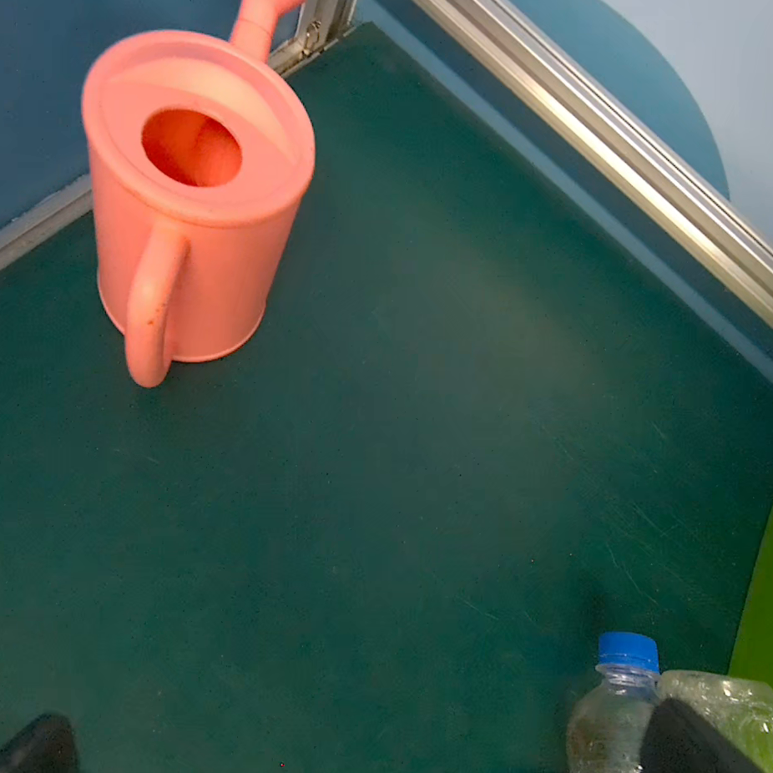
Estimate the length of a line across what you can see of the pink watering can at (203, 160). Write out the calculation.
Physical size ≈ 9.0 cm
Edges: (90, 165), (315, 157)
Size in the image = √((315 − 90)² + (165 − 157)²) = 225 px
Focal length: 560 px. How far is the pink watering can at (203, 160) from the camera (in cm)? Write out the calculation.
Distance = focal length × physical size ÷ size in the image = 560 × 9.0 ÷ 225 = 22.4 cm
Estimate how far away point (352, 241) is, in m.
0.38
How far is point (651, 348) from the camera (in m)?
0.44
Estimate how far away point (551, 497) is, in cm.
36.3
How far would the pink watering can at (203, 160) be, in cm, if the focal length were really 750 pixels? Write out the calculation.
Distance = focal length × physical size ÷ size in the image = 750 × 9.0 ÷ 225 = 30.0 cm
